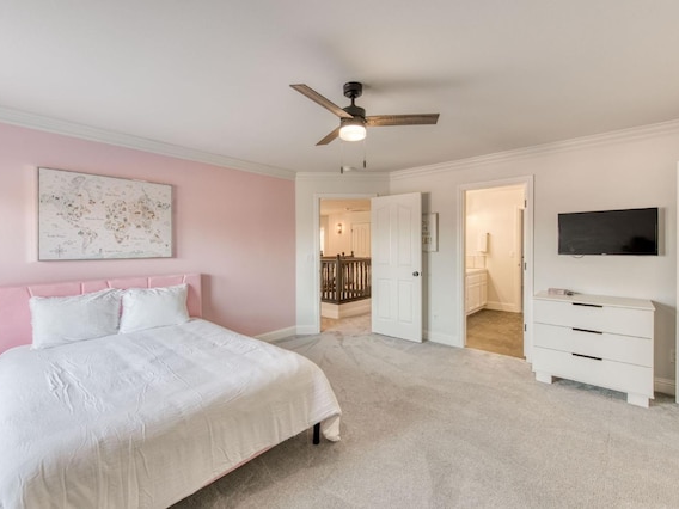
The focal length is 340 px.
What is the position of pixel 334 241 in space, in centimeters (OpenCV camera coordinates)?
(-16, -37, 1004)

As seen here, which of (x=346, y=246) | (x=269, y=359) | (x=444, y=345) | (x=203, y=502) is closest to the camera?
(x=203, y=502)

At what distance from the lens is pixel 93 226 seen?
3.06 meters

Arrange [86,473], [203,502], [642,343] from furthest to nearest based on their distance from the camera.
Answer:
[642,343]
[203,502]
[86,473]

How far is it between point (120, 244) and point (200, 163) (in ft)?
3.99

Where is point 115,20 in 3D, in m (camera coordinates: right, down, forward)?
(-1.07, -1.11, 1.62)

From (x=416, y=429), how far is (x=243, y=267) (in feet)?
9.09

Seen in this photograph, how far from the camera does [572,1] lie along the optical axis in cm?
147

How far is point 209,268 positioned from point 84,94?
6.57ft

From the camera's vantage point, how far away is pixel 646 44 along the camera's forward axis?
5.78 ft

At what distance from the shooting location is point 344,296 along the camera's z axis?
6401mm

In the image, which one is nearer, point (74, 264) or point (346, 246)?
point (74, 264)

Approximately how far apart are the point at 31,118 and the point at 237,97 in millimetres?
1768

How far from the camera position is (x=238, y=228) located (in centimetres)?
416

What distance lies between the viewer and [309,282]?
4.84m

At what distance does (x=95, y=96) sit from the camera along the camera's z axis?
241cm

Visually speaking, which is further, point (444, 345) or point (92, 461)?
point (444, 345)

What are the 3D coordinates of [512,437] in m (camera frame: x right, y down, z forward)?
(1.16, 1.24, 2.24)

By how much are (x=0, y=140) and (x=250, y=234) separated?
2307 mm

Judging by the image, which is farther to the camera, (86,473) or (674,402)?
(674,402)

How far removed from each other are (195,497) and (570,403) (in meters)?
2.80

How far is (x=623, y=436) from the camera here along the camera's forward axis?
2231mm

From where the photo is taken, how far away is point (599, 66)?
78.0 inches
